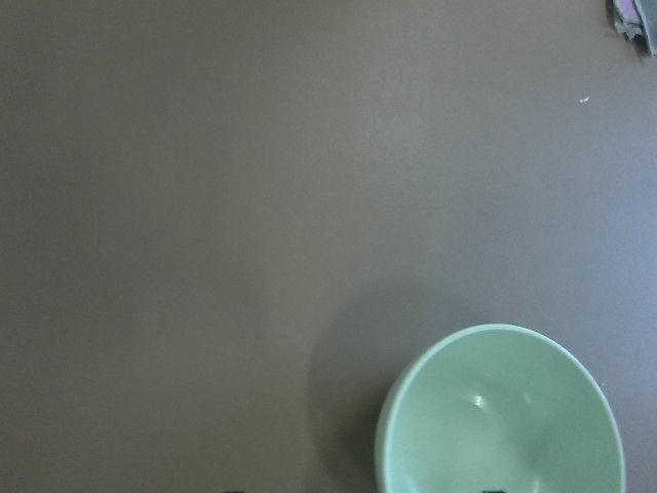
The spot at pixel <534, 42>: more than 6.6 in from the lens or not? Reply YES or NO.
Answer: YES
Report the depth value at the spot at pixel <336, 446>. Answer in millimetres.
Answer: Looks like 262 mm.
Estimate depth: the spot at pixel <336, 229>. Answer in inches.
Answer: Looks like 11.3 in.
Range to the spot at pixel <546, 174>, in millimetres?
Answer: The depth is 336 mm.
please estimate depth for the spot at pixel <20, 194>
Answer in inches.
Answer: I'd estimate 9.8 in.
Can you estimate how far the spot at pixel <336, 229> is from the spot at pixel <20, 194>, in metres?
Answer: About 0.171 m, straight-line.
